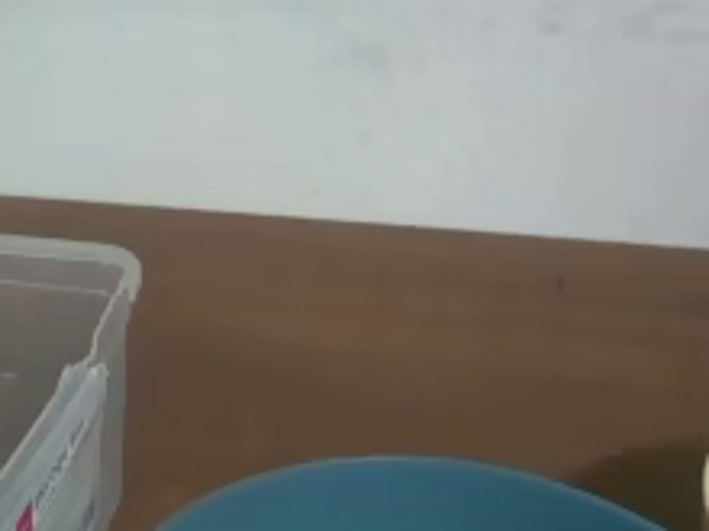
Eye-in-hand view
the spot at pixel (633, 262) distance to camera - 61.3cm
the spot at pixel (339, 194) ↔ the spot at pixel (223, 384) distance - 19.5cm
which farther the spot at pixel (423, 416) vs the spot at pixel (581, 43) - the spot at pixel (581, 43)
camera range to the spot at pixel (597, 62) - 59.3cm
